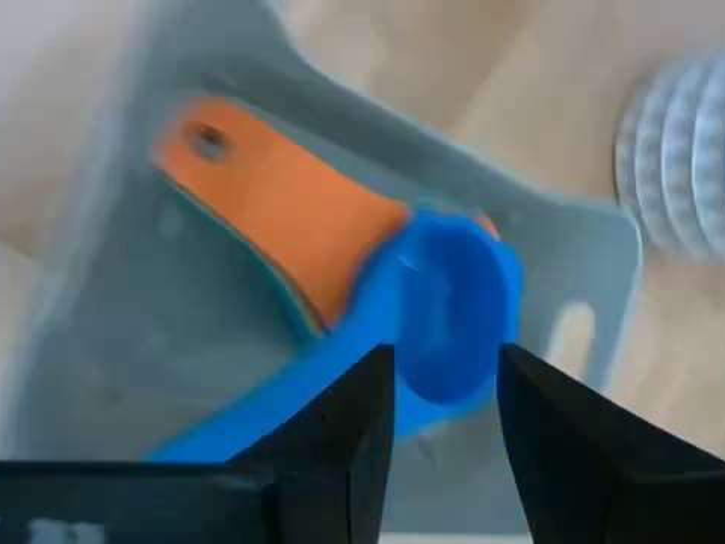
You're looking through the wrist camera. How would you move to aim straight at the orange cup at (274,197)? Tell me briefly. -> 4.8 centimeters left and 2.8 centimeters up, then it's aligned.
How much space is there between your fingertips and the blue cup at (449,309)? Tell me briefly. -> approx 5.6 centimeters
How far must the end effector move forward until its tips are level with the orange cup at (274,197)? Tell me briefly. -> The orange cup at (274,197) is 4.9 centimeters ahead.
